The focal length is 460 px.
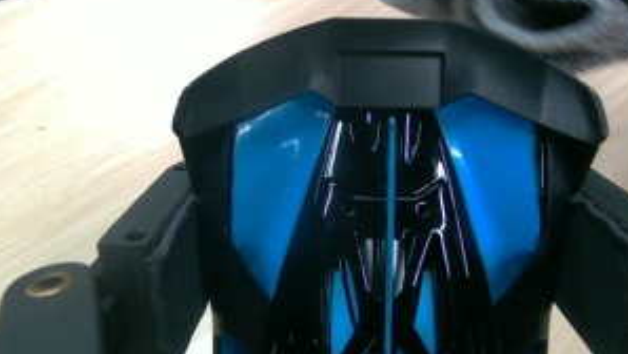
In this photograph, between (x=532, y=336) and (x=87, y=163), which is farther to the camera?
(x=87, y=163)

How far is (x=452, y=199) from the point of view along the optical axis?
73 millimetres

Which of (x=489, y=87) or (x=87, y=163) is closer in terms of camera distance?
(x=489, y=87)

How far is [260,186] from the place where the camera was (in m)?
0.076

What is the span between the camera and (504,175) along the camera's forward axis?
0.073 m

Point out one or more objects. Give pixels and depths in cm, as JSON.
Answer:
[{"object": "glossy blue-and-black toy car", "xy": [388, 218], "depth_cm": 7.4}]

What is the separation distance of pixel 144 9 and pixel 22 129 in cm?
12.3

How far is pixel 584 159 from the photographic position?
74 millimetres

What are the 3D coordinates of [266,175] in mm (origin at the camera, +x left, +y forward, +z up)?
(8, 76, 0)

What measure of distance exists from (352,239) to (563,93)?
41 millimetres

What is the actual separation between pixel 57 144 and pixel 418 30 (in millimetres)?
247

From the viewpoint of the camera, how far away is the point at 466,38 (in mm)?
70

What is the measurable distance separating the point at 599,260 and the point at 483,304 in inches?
0.73

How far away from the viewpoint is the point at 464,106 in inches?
2.78

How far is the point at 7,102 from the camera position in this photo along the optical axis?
27.4 centimetres

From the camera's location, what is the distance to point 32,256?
0.734 ft

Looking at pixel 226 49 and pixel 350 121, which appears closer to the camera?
pixel 350 121

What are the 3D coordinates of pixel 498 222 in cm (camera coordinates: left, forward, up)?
(-3.0, 7.3, -0.7)
